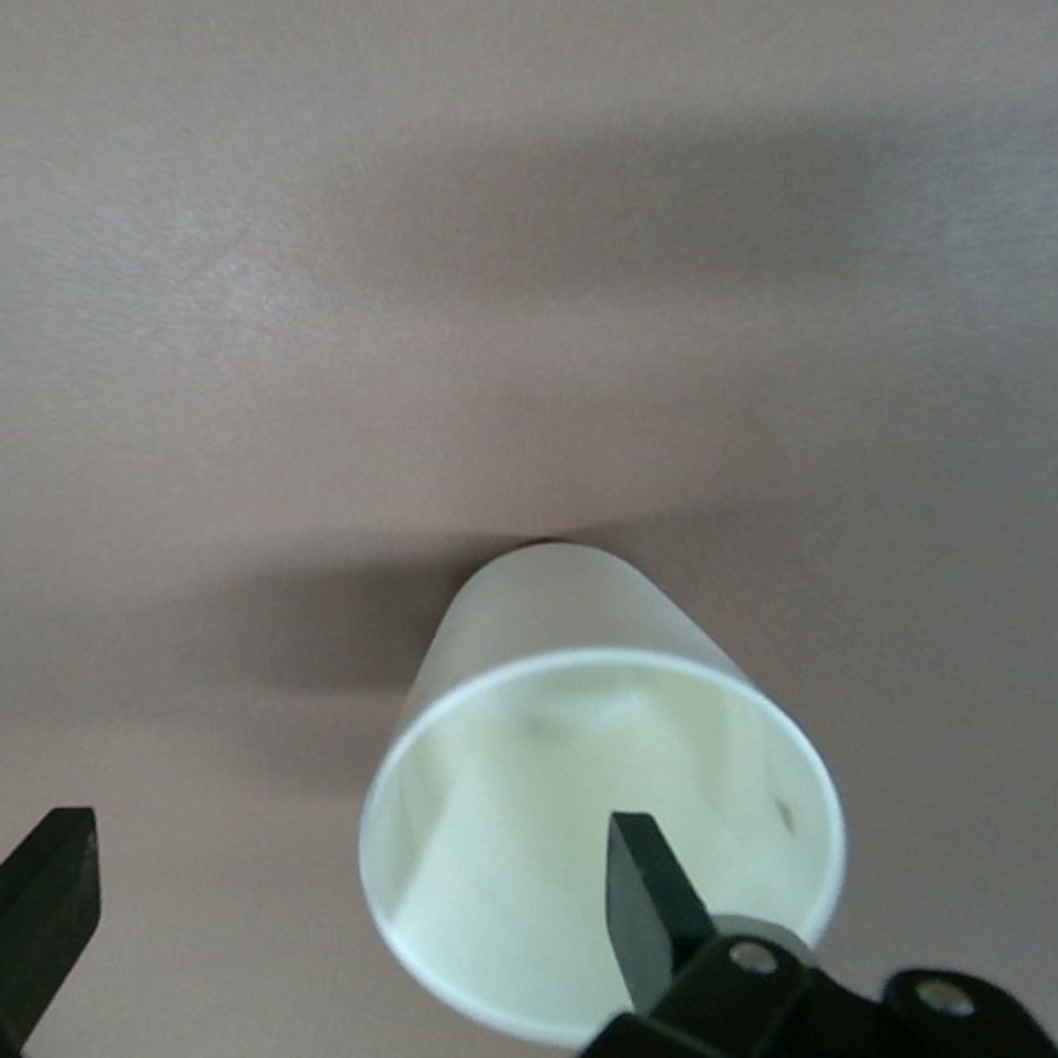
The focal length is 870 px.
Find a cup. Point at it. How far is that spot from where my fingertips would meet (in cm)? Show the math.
Where the fingertips would meet: pixel (352, 859), depth: about 16.4 cm
Cup: pixel (570, 701), depth: about 22.0 cm
Ahead = object depth - fingertip depth = 22.0 - 16.4 = 5.6 cm
Right of the fingertips: about 5.2 cm
Down from the fingertips: about -1.9 cm
Total distance = sqrt(ahead^2 + right^2 + down^2) = sqrt(5.6^2 + 5.2^2 + (-1.9)^2) = 7.9 cm
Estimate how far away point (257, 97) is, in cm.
18.4
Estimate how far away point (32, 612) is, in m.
0.226
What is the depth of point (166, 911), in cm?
25.3
